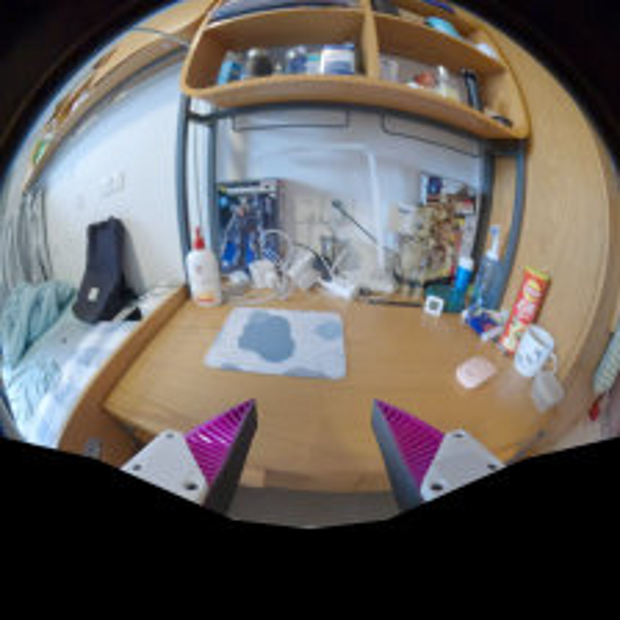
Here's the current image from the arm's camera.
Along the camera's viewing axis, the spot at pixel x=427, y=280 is 70.4 centimetres out.
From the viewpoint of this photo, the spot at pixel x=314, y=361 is 43.6 centimetres away.
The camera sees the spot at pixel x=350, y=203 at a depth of 68.9 centimetres.
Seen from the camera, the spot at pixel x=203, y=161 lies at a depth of 63.5 centimetres.
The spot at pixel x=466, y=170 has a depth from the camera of 57.2 centimetres.
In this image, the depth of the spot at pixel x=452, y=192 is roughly 55.8 centimetres.
